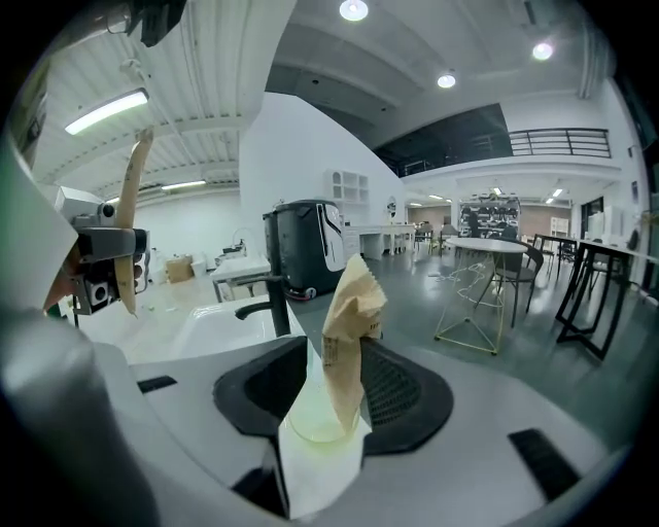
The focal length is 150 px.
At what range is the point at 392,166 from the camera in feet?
20.912

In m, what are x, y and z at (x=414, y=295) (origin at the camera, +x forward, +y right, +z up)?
(1.630, 0.940, -0.407)

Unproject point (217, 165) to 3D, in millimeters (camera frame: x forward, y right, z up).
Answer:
(2873, -2736, 2283)

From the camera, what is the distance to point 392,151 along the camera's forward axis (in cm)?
699.8

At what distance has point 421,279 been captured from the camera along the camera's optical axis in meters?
2.107

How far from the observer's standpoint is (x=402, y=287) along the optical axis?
189.0 centimetres

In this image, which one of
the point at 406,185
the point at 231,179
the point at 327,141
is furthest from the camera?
the point at 406,185

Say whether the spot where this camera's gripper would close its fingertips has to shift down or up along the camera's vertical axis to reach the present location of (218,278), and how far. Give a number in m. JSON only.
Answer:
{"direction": "down", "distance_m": 0.084}

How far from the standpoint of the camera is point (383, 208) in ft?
12.703

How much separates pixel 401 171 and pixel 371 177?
4229 mm

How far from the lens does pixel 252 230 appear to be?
1.776 m

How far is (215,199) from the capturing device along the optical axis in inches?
159.46

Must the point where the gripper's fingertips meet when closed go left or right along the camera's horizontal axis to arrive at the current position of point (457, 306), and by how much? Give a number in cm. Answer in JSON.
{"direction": "right", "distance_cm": 127.8}

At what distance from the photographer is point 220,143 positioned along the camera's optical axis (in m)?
2.199

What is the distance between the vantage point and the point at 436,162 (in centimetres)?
514.1

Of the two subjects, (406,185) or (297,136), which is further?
(406,185)

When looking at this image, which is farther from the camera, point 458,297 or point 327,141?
point 327,141

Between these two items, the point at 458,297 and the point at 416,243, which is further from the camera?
the point at 416,243

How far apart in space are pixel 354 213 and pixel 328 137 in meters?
1.758

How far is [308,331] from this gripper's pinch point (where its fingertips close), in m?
1.184

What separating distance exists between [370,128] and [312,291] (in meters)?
8.762

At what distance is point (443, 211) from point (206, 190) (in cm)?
1190.8

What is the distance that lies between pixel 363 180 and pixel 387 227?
1.235 m

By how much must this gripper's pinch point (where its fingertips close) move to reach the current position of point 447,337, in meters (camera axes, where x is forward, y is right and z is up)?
(0.806, 0.849, -0.508)

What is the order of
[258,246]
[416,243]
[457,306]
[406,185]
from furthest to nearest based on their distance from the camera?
[406,185] > [416,243] > [258,246] > [457,306]

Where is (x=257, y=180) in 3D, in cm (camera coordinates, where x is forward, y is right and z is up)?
(170.7, -92.5, 99.7)

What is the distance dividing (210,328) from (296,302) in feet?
3.995
